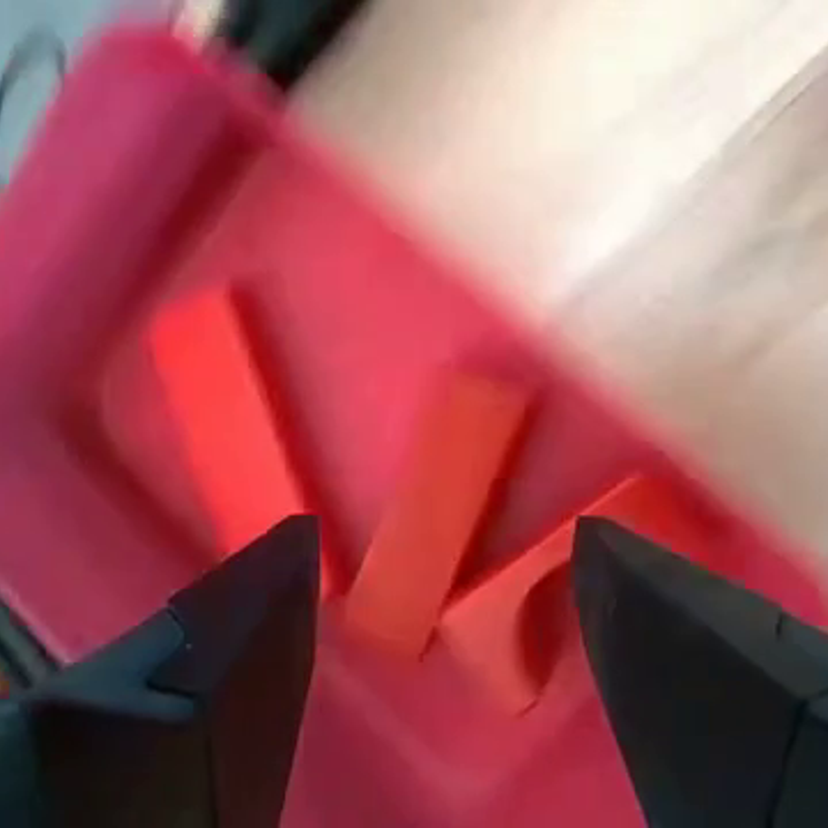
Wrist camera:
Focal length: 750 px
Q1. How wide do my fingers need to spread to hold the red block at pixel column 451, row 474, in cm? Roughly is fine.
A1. 2

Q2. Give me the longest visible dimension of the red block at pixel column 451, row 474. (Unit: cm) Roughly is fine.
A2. 7

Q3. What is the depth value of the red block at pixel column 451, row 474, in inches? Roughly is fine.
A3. 8

